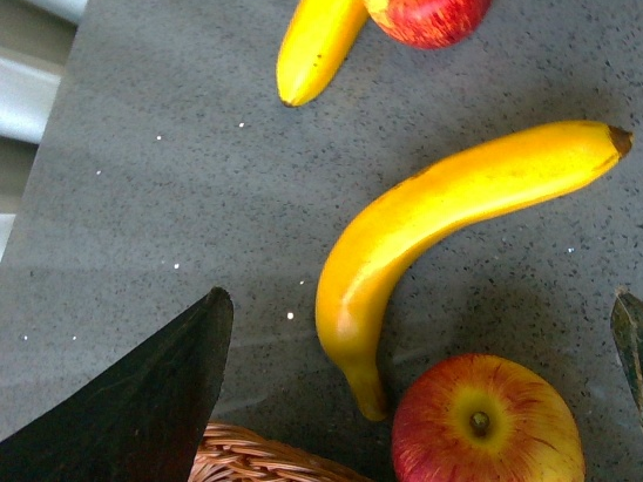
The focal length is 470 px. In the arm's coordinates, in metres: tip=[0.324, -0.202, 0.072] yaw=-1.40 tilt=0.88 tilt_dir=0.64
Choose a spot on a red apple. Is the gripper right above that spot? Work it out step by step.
Red apple: at (478, 420)
Where the gripper would land: (533, 316)
Error right in the picture ≈ -0.013 m
Error up in the picture ≈ -0.040 m
Picture right, in the arm's axes = (cos(yaw), sin(yaw)) = (cos(-1.40), sin(-1.40)) = (0.170, -0.985)
Picture up, in the arm's axes = (-sin(yaw), cos(yaw)) = (0.985, 0.170)
Move = error right * picture right + error up * picture up = -0.013 * (0.170, -0.985) + (-0.040) * (0.985, 0.170) = (-0.042, 0.006) m
Goal = tip + move = (0.324, -0.202) + (-0.042, 0.006) = (0.282, -0.196) m
Length of the move = sqrt((-0.042)^2 + 0.006^2) = 0.042 m
Lined up (within 0.02 m)? 0.042 >= 0.02, so no
